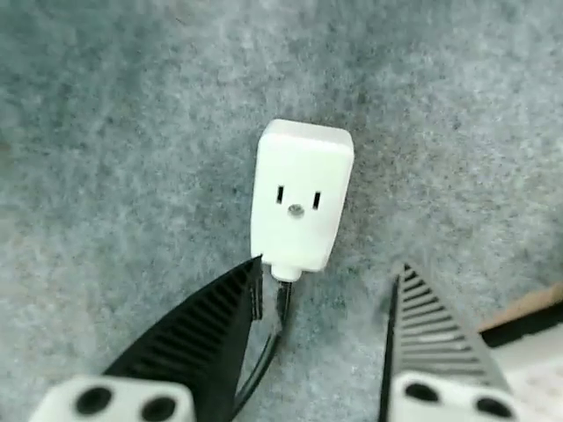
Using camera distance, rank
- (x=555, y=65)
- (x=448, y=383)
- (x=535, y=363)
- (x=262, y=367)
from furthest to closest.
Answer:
(x=262, y=367)
(x=535, y=363)
(x=555, y=65)
(x=448, y=383)

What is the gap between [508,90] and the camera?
129mm

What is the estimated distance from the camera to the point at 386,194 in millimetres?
145

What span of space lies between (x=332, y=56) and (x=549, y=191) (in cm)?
8.9

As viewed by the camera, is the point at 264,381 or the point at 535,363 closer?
the point at 535,363

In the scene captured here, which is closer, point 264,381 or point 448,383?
point 448,383

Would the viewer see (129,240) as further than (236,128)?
Yes

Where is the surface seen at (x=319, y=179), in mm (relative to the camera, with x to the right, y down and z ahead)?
(12, -9, 118)

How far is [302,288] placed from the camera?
16.2 cm

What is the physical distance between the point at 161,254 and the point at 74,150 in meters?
0.051

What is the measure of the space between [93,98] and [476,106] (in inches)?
5.19

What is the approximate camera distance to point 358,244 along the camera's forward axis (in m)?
0.153

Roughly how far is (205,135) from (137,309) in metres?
0.084

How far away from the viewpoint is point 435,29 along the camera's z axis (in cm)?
12.5

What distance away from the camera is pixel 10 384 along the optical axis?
0.196 meters

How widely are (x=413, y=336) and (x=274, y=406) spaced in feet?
0.392

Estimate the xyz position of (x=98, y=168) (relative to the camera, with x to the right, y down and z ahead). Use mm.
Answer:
(-69, -16, 151)

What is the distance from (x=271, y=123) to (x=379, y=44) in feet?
0.143

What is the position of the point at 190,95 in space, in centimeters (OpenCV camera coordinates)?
(-3.2, -4.0, 13.9)

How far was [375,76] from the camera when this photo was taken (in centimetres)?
13.1

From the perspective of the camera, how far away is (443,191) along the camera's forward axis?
0.143 meters

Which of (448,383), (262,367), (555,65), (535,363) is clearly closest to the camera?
(448,383)

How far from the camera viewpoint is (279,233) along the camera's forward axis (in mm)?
129
